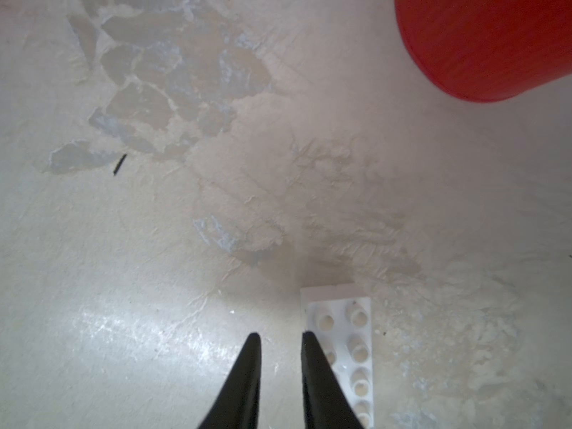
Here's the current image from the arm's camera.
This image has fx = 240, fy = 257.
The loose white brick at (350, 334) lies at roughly 4.9 inches from the camera.
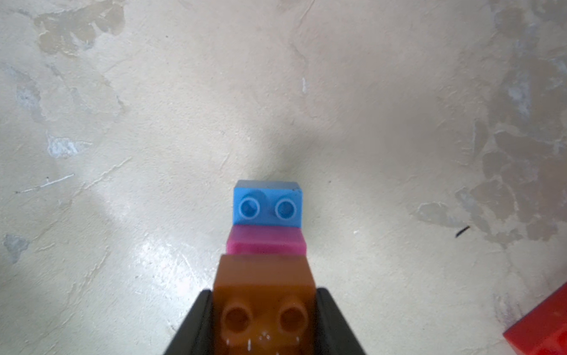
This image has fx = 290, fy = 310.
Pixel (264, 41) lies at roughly 7.0 inches from the camera.
